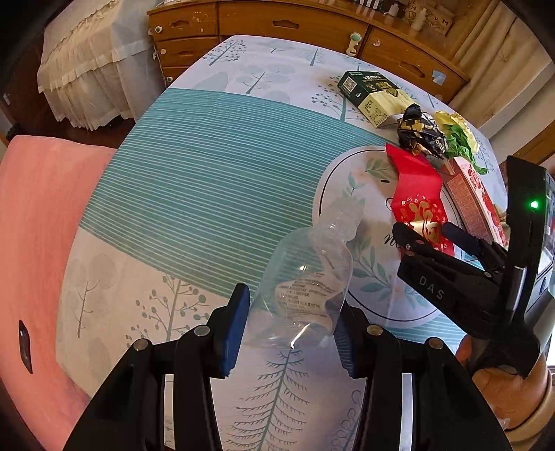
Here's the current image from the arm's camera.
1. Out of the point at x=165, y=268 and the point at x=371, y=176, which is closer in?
The point at x=165, y=268.
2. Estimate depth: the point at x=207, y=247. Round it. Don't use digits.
Seventeen centimetres.
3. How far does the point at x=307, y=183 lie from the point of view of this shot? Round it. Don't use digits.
Twenty centimetres.
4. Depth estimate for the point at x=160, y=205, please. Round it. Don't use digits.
Eighteen centimetres.
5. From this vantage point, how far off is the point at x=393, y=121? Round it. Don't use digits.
Twenty-two centimetres.
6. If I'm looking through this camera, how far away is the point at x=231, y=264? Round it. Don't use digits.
Seventeen centimetres.
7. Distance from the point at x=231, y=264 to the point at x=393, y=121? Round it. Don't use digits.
Twenty-six centimetres.
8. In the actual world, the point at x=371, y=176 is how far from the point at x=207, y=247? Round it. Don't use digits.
Eighteen centimetres.
